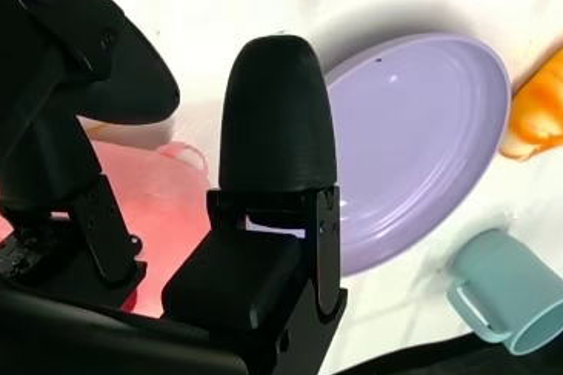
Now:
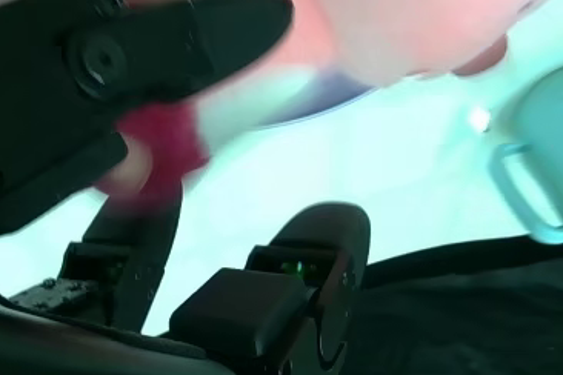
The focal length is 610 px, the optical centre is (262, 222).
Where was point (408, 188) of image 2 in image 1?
[386, 310]
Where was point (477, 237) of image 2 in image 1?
[419, 343]
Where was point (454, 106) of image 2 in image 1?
[421, 257]
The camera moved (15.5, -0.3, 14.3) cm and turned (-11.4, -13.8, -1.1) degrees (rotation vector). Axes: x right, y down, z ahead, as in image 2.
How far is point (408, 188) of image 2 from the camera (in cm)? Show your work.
In image 1: (386, 310)
Lens distortion: small
With the camera's turn undone = (386, 310) rotated by (11.4, 13.8, 1.1) degrees = (548, 194)
Shift in x = 548 − 408 = 140 px
Pixels from centre = 548 − 262 = 286 px
Depth = (focal length × move right − pixels from centre × move ahead) / shift = (610 × 15.5 − 286 × 14.3) / 140 = (9455 − 4089.8) / 140 = 5365.2 / 140 = 38.3 cm
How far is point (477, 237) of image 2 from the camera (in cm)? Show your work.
In image 1: (419, 343)
Lens distortion: small
With the camera's turn undone = (419, 343) rotated by (11.4, 13.8, 1.1) degrees = (583, 230)
Shift in x = 583 − 477 = 106 px
Pixels from centre = 583 − 262 = 321 px
Depth = (focal length × move right − pixels from centre × move ahead) / shift = (610 × 15.5 − 321 × 14.3) / 106 = (9455 − 4590.3) / 106 = 4864.7 / 106 = 45.9 cm
